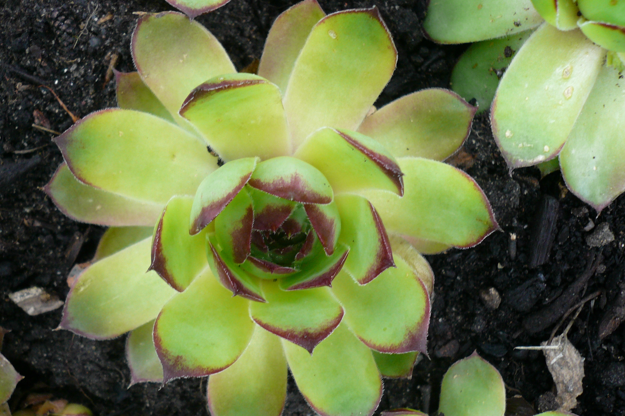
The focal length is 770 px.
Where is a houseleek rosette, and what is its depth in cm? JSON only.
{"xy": [268, 214], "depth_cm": 16.6}
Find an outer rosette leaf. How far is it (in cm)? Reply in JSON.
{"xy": [135, 156], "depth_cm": 17.3}
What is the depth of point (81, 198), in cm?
18.7
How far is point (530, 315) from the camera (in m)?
0.217
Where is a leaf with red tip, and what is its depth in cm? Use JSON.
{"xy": [339, 72], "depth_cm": 17.1}
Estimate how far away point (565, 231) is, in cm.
21.4
